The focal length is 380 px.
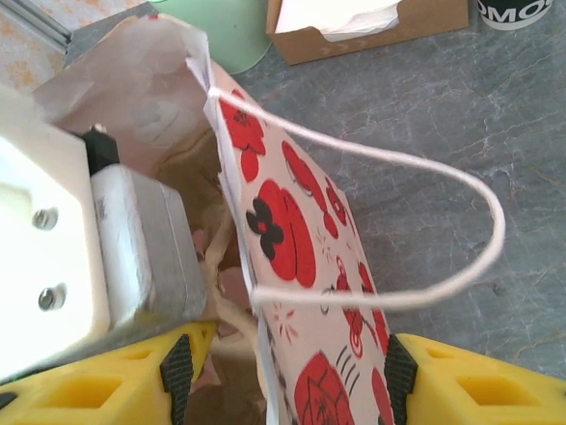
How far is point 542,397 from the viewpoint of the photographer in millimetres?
62

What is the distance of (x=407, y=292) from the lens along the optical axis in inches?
12.92

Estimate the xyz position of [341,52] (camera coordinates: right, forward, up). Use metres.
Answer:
(0.067, 0.429, 0.183)

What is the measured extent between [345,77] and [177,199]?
14.13 inches

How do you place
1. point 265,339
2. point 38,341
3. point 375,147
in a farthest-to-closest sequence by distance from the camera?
point 375,147 > point 265,339 > point 38,341

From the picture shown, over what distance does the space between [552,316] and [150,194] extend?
30.5cm

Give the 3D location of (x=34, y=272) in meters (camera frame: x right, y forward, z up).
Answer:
(-0.058, 0.087, -0.014)

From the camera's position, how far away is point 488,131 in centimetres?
33.5

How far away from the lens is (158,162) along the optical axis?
0.22 m

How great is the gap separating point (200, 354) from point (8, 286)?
98 mm

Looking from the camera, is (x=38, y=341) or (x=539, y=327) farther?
(x=539, y=327)

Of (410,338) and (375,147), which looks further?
(375,147)

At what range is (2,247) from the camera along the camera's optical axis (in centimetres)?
9.1

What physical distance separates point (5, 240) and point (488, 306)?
317mm

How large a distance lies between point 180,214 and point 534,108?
13.33 inches

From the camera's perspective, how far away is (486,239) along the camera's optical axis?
0.31 m

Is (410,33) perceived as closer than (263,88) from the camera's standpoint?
Yes

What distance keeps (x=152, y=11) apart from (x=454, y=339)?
0.69 m

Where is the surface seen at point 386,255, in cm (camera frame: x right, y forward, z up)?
(9.5, 34.7, -3.9)

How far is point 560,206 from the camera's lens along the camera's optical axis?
293mm

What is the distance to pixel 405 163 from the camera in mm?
361

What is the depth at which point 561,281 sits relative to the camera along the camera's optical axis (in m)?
0.28

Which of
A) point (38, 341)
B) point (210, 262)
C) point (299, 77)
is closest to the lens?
point (38, 341)
